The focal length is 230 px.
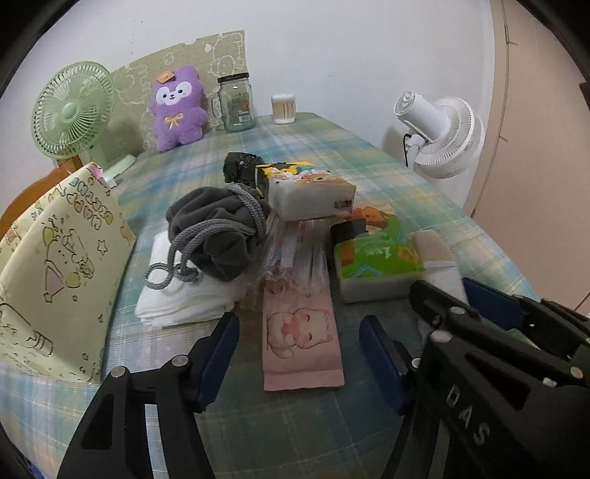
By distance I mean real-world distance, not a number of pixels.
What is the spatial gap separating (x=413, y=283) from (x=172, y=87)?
59.5 centimetres

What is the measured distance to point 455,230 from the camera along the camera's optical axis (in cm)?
17.6

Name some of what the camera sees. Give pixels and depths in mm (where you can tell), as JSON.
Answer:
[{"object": "green desk fan", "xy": [70, 114]}, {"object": "green tissue pack", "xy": [376, 265], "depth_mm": 122}, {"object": "pink cartoon towel", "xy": [301, 339], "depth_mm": 112}, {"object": "folded white cloth", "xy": [184, 302], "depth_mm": 114}, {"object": "yellow patterned fabric box", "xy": [55, 280]}, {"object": "grey drawstring pouch", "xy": [218, 228], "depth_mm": 102}]

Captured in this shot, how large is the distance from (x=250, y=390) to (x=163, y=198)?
0.259 meters

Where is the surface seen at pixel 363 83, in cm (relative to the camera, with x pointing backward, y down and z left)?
(-51.9, -53.5, -20.2)

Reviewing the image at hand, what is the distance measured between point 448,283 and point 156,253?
20.8 cm

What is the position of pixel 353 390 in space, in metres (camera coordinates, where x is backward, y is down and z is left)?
(-0.099, 0.068, -0.028)

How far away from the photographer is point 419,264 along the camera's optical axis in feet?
0.395

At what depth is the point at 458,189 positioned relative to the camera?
3.054 ft

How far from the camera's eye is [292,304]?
0.126 m

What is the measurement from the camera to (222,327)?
9.7 centimetres

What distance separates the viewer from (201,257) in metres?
0.106

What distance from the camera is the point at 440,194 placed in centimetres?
21.9

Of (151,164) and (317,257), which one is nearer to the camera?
(317,257)

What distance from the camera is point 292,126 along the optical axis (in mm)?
431

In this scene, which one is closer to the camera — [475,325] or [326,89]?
[475,325]

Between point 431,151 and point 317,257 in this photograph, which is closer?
point 317,257

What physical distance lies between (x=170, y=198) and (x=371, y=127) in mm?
666
